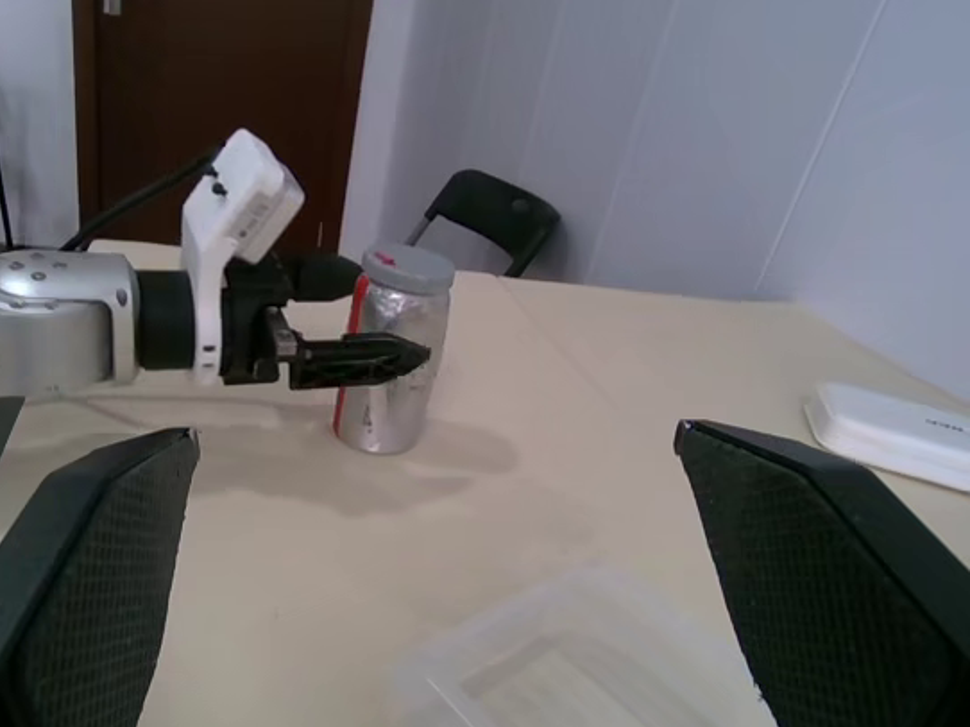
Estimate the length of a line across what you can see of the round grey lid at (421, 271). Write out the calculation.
True size ≈ 4.9 cm
Endpoints: (363, 260), (453, 278)
Size in pixels = √((453 − 363)² + (278 − 260)²) = 92 px
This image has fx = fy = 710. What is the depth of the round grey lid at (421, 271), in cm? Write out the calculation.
Distance = focal length × true size ÷ size in pixels = 710 × 4.9 ÷ 92 = 37.8 cm
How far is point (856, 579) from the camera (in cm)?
6.5
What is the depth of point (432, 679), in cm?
26.6
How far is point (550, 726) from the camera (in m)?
0.26
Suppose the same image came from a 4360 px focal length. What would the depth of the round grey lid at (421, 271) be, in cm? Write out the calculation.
Distance = focal length × true size ÷ size in pixels = 4360 × 4.9 ÷ 92 = 232.2 cm
